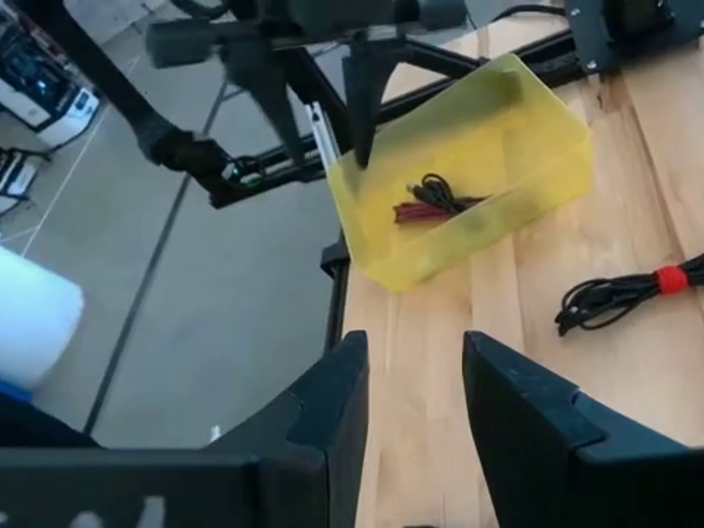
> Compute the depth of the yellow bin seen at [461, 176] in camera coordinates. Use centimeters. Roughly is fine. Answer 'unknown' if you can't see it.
The camera is separated from the yellow bin seen at [461, 176] by 56 cm.
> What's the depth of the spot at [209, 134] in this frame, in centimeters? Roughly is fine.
The spot at [209, 134] sits 307 cm from the camera.
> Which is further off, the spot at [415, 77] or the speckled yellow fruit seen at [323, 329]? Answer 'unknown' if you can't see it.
unknown
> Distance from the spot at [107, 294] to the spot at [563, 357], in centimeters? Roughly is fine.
The estimated distance from the spot at [107, 294] to the spot at [563, 357] is 270 cm.
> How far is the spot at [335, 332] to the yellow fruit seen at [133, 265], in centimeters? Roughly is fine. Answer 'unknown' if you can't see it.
unknown
